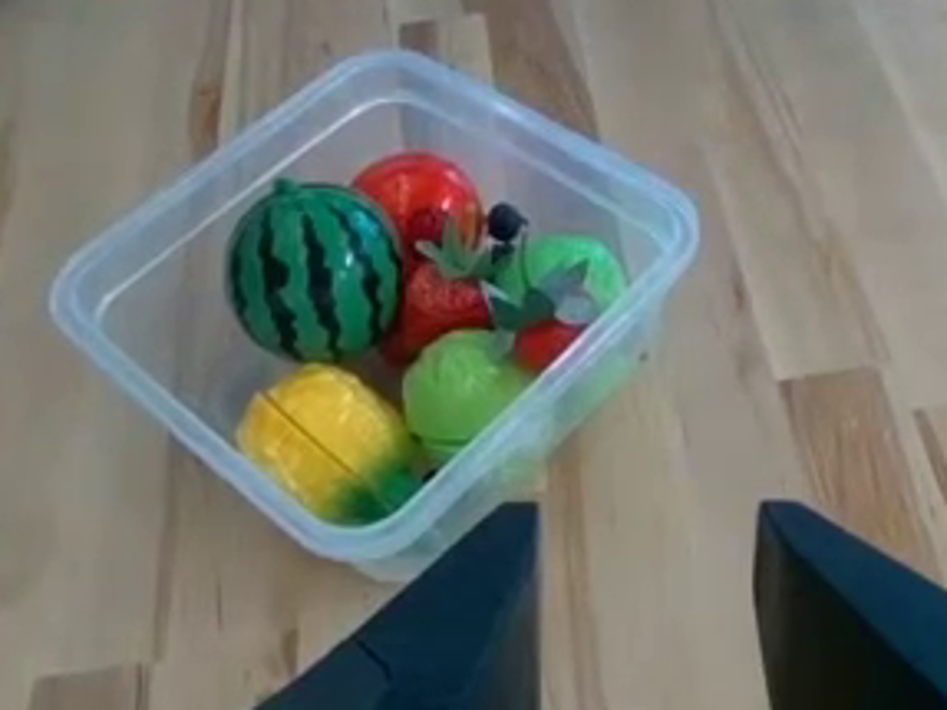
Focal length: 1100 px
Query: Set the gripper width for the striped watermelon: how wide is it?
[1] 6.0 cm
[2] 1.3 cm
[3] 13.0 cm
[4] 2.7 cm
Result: [1]
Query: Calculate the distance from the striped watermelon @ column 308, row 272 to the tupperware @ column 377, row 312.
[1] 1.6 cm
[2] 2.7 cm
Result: [2]
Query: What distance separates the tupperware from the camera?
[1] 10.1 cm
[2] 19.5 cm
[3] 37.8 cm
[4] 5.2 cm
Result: [3]
